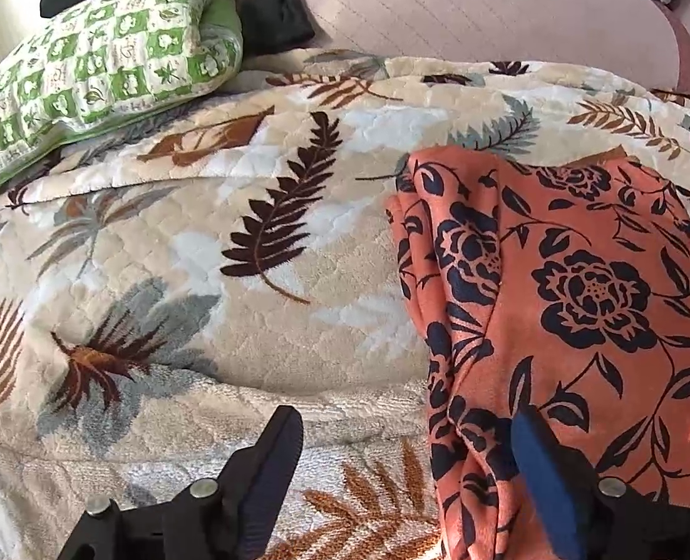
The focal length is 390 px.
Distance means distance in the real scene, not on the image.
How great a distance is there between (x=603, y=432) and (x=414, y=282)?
12.9 centimetres

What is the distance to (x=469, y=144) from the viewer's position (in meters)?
0.342

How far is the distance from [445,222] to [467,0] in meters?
0.430

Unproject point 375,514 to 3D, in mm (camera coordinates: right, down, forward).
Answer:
(11, 108, 154)

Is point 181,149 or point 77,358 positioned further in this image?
point 181,149

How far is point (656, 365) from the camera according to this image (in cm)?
13.9

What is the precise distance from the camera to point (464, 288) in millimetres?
170

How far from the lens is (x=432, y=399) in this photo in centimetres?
16.0

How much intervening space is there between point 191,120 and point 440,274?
1.251 feet

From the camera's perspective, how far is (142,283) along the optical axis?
26.0 cm

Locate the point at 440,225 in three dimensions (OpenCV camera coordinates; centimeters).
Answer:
(4.8, -2.8, 19.2)

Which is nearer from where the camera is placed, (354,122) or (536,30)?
(354,122)

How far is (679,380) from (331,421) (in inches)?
7.16

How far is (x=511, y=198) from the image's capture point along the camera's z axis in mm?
220

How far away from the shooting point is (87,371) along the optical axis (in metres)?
0.210

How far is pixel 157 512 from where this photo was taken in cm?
7.0

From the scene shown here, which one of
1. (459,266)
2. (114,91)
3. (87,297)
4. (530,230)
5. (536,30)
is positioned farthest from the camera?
(536,30)

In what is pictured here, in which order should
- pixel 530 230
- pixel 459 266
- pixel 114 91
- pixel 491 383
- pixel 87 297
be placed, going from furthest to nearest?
pixel 114 91, pixel 87 297, pixel 530 230, pixel 459 266, pixel 491 383

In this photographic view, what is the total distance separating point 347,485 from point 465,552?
2.83 inches

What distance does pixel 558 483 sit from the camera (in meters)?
0.069

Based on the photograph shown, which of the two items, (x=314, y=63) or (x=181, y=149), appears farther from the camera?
(x=314, y=63)

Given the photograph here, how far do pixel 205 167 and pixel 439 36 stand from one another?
351mm

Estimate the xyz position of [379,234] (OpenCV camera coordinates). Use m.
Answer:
(0.024, -0.032, 0.269)
